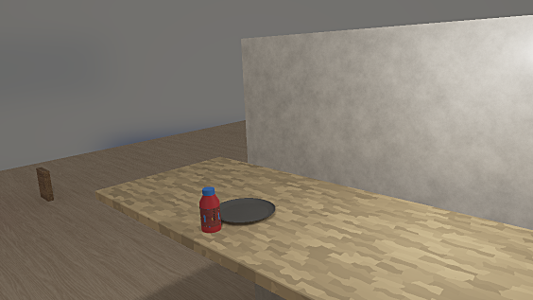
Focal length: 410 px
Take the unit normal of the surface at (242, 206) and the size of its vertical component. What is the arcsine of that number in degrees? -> 88
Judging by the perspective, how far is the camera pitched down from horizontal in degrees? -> 14
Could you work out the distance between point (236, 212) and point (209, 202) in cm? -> 14.5
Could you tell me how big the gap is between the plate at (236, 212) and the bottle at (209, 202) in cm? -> 0.8
